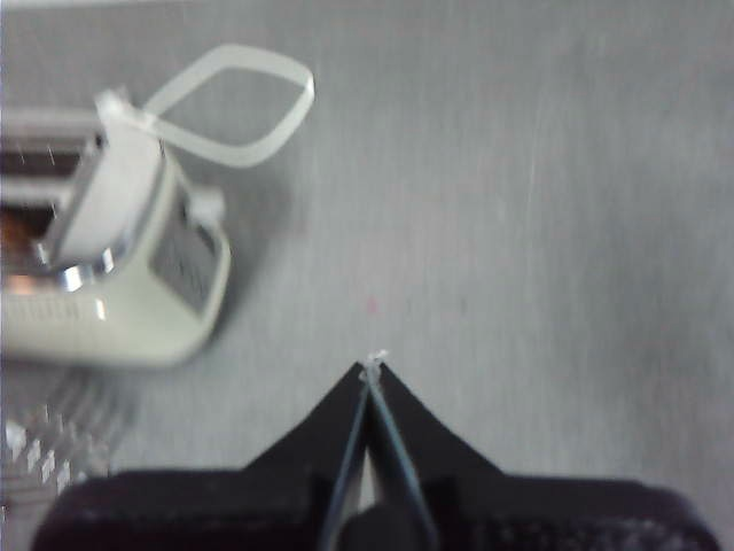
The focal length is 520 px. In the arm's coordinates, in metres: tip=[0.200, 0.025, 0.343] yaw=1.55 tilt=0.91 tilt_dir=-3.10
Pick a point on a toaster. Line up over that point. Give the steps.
Toaster: pixel (102, 257)
Going straight down, the gripper lands at: (400, 515)
Error right in the picture ≈ -0.189 m
Error up in the picture ≈ 0.134 m
Picture right, in the arm's axes = (cos(yaw), sin(yaw)) = (cos(1.55), sin(1.55)) = (0.021, 1.000)
Picture up, in the arm's axes = (-sin(yaw), cos(yaw)) = (-1.000, 0.021)
Move = error right * picture right + error up * picture up = -0.189 * (0.021, 1.000) + 0.134 * (-1.000, 0.021) = (-0.138, -0.186) m
Target = tip + move = (0.200, 0.025) + (-0.138, -0.186) = (0.062, -0.161) m
Length of the move = sqrt((-0.138)^2 + (-0.186)^2) = 0.232 m
Lined up already (within 0.02 m)? 0.232 >= 0.02, so no
